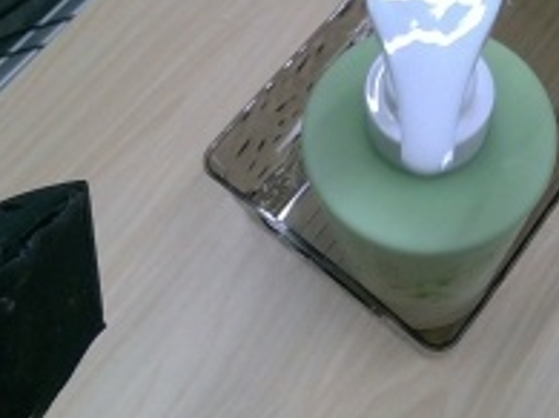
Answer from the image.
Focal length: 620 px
Q: which is nearer, point column 440, row 319 or point column 503, row 196
Answer in a sentence.
A: Of point column 440, row 319 and point column 503, row 196, the lower depth value goes to point column 503, row 196.
Q: Need depth of the bottle seen at column 431, row 184 from the camera. Give it in m. Answer in a sentence.
A: The camera sees the bottle seen at column 431, row 184 at a depth of 0.176 meters.
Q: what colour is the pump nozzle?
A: the pump nozzle is white.
Q: Tell me the distance between the camera and point column 376, row 204. Give it in m. Answer in a sentence.
A: The camera sees point column 376, row 204 at a depth of 0.181 meters.
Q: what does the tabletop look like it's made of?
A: light wood or wood-look laminate
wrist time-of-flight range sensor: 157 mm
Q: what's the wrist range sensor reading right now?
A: the wrist range sensor reads 157 mm.
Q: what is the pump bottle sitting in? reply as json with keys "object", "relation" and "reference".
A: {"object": "pump bottle", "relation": "in", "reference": "clear brownish tray"}
Q: i need the depth for point column 130, row 253
Give it in m. Answer in a sentence.
A: The distance from the camera to point column 130, row 253 is 0.401 meters.
